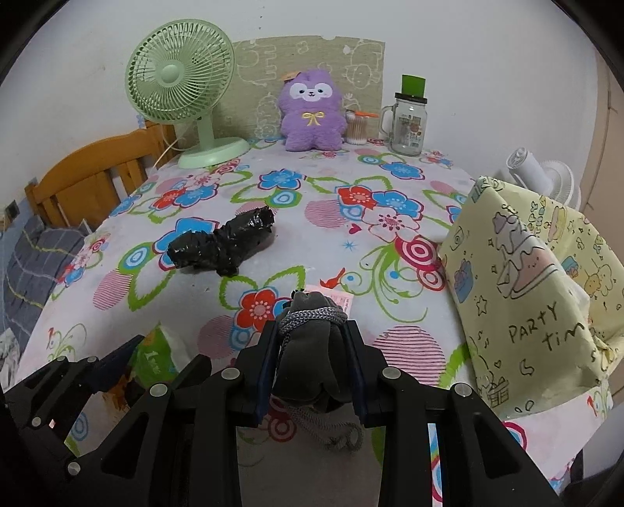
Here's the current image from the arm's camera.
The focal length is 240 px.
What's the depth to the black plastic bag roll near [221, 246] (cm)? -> 20.1
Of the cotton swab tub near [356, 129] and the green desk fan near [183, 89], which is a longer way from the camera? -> cotton swab tub
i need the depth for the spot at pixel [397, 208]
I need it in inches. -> 11.4
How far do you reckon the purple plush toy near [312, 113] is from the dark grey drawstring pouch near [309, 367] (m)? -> 0.476
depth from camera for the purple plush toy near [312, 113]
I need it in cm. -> 41.3
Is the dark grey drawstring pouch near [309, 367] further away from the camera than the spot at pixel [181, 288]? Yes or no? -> no
